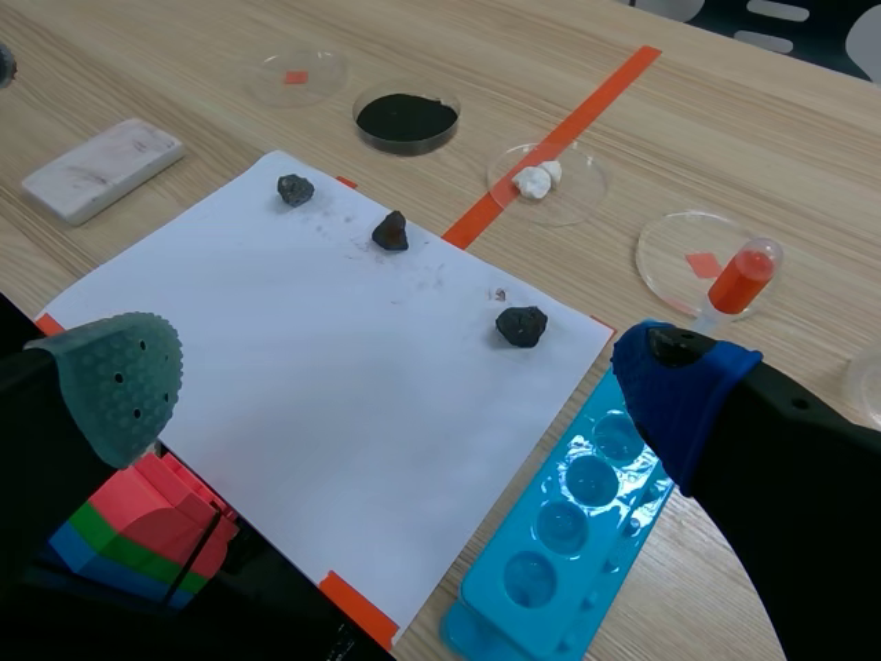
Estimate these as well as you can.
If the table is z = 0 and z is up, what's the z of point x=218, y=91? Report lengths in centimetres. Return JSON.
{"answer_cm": 0.0}
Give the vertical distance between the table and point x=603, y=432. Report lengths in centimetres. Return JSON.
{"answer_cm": 1.7}
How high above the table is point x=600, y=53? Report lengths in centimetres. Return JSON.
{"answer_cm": 0.0}
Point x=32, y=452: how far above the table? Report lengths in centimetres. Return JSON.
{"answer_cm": 20.5}
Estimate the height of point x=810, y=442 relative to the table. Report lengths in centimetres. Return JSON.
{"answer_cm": 21.5}
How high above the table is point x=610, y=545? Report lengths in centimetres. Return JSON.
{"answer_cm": 2.2}
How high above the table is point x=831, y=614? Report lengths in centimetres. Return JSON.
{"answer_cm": 20.5}
